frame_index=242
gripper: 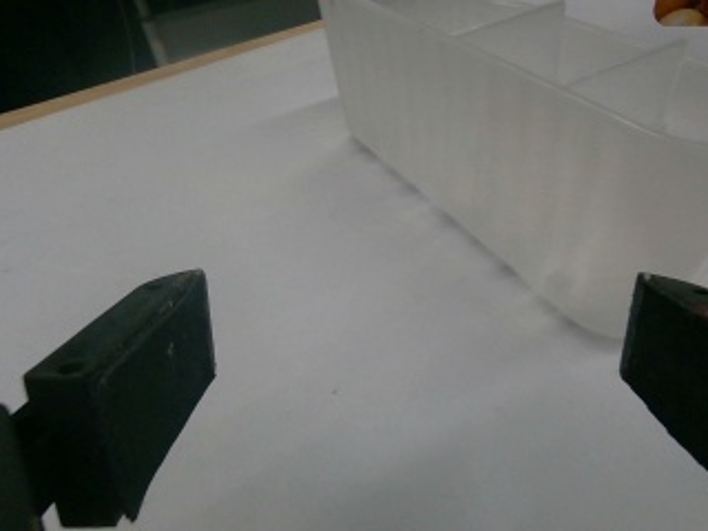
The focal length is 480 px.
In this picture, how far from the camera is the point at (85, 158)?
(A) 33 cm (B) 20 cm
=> (A)
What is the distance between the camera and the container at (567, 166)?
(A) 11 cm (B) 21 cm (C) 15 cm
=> (C)
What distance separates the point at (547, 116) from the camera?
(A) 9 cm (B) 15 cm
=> (B)
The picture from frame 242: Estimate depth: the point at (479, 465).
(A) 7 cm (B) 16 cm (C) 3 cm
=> (B)
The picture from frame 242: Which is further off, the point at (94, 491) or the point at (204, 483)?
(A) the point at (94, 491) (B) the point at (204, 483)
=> (B)
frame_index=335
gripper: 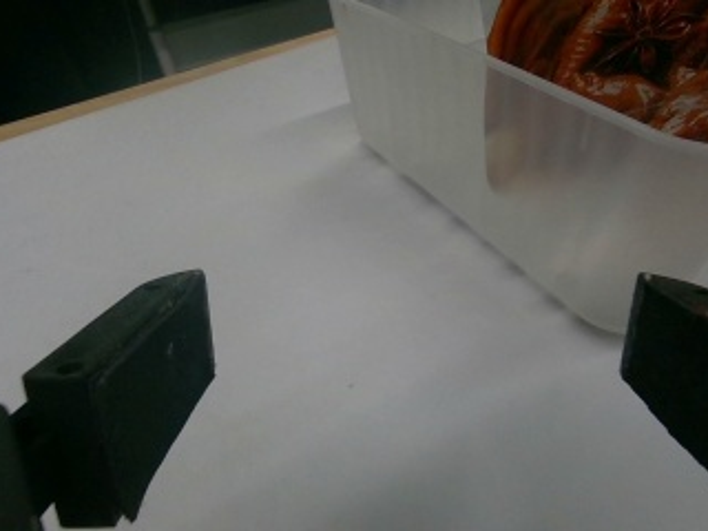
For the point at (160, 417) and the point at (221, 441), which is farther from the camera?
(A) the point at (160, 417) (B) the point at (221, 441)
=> (B)
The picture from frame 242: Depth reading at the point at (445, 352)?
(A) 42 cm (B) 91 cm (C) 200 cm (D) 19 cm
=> (D)
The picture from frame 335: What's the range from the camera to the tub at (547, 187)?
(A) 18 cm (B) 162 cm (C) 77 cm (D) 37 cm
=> (A)
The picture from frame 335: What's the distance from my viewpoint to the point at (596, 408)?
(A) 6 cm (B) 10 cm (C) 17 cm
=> (C)
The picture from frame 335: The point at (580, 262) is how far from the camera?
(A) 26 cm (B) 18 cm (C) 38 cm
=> (B)
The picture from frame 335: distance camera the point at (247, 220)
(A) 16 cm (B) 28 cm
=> (B)
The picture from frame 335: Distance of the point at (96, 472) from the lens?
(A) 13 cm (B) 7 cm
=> (B)
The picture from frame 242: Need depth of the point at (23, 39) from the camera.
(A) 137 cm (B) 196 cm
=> (A)
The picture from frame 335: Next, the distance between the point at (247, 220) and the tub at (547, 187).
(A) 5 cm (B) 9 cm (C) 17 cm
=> (C)
